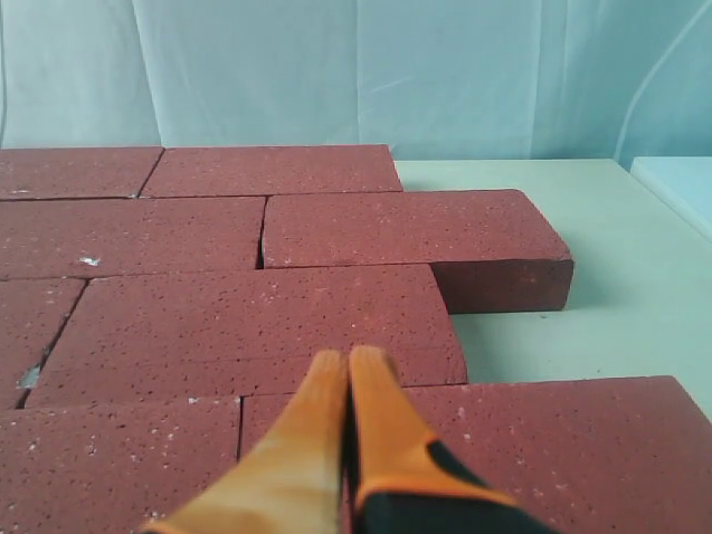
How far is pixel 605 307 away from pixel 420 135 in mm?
344

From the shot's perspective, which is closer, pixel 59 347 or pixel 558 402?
pixel 558 402

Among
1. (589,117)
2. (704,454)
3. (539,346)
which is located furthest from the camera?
(589,117)

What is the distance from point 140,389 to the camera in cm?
29.8

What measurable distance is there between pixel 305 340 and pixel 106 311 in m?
0.131

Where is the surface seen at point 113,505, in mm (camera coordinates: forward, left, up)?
(240, 103, -101)

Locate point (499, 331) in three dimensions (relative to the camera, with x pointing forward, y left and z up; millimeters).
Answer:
(416, -107, -48)

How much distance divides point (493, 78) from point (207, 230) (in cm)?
41.2

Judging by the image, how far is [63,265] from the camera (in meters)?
0.398

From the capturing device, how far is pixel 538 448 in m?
0.267

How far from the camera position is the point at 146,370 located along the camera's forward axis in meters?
0.310

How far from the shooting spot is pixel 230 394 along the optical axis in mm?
297

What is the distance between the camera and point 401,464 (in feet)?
0.249

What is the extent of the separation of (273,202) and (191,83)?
265 mm

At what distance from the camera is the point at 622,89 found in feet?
2.217

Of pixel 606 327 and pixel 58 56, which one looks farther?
pixel 58 56

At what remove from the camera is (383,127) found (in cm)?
68.9

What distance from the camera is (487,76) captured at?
25.96 inches

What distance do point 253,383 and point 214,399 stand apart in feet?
0.075

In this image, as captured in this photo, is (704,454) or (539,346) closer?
(704,454)

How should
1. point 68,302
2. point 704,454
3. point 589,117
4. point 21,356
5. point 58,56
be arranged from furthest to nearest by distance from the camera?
point 589,117, point 58,56, point 68,302, point 21,356, point 704,454

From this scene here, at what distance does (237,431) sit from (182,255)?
17.9cm

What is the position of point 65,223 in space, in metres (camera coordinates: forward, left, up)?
(0.446, 0.234, 0.035)
